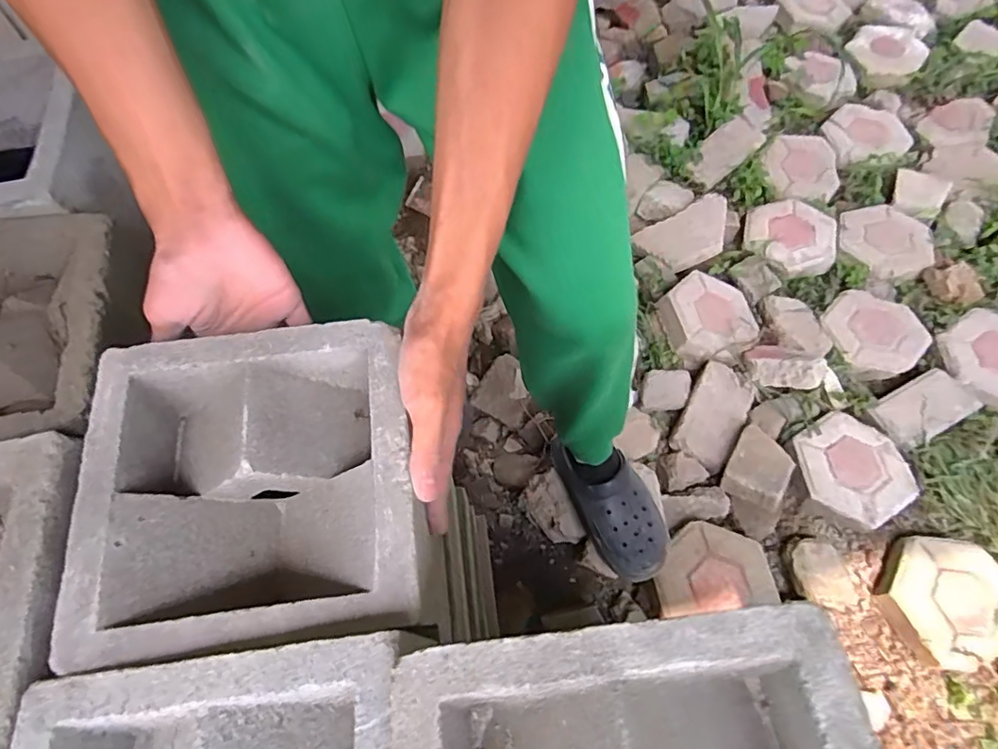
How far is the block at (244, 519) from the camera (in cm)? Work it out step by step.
Opposite edges: (66, 547), (431, 544)
Real size ≈ 24.0 cm
Size in pixels = √((431 − 66)² + (547 − 544)²) = 365 px
Focal length ≈ 560 px
Distance = focal length × real size ÷ size in pixels = 560 × 24.0 ÷ 365 = 36.8 cm
